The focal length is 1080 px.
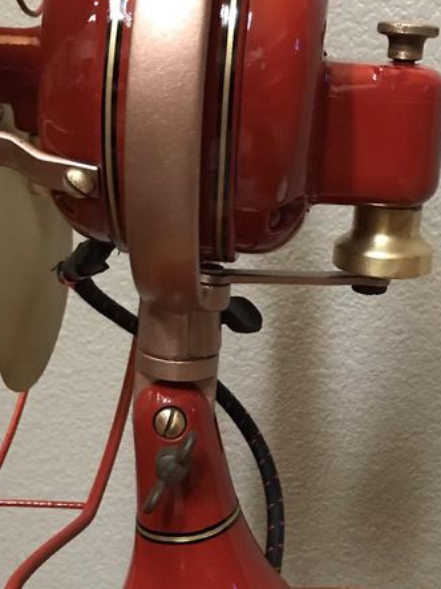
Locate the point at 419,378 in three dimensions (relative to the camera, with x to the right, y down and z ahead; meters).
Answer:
(0.15, 0.07, 0.84)

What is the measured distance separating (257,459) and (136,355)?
6.4 inches

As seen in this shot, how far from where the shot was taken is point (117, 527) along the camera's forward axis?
3.38ft

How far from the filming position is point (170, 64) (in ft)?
1.35

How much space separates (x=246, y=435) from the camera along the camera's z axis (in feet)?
2.28

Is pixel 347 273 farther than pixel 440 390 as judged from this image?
No

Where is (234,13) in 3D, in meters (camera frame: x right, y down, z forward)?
(0.01, -0.11, 0.43)

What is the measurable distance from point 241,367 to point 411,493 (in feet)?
0.56

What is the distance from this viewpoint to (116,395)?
0.97 m

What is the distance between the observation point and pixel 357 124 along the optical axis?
1.59 feet

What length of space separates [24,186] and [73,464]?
48 centimetres

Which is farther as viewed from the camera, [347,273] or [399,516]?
[399,516]

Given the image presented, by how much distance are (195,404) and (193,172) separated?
0.16 meters

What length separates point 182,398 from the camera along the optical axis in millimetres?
545

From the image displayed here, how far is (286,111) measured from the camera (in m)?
0.44

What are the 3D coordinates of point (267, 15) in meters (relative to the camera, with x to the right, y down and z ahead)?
(0.02, -0.11, 0.43)

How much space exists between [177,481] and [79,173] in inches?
6.8

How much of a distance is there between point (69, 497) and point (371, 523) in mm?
297

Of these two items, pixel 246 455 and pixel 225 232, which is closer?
pixel 225 232

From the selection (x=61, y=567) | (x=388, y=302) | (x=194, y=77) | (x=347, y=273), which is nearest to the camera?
(x=194, y=77)

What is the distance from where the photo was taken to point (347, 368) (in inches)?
33.8

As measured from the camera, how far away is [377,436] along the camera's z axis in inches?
34.2

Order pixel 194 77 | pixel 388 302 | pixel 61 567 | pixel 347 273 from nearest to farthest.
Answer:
pixel 194 77, pixel 347 273, pixel 388 302, pixel 61 567
